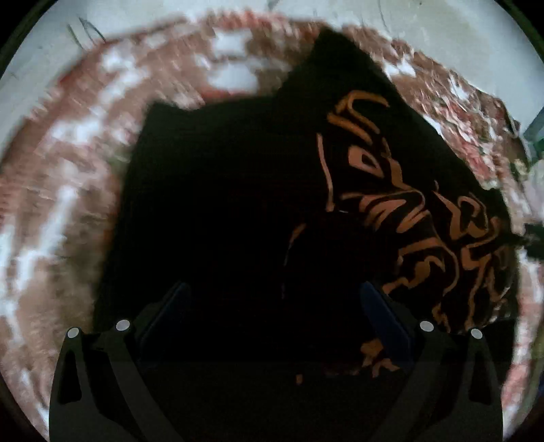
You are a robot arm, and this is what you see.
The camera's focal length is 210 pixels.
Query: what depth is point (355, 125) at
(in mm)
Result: The estimated depth of point (355, 125) from the camera is 203 mm.
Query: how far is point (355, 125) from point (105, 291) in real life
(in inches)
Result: Point (355, 125) lies at a distance from point (105, 291) of about 11.6 in.
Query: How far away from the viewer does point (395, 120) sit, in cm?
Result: In this image, the depth of point (395, 120) is roughly 23.4 cm.
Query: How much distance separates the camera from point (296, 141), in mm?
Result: From where the picture was taken, point (296, 141) is about 188 mm away.
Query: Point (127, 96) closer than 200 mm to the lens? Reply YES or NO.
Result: NO.
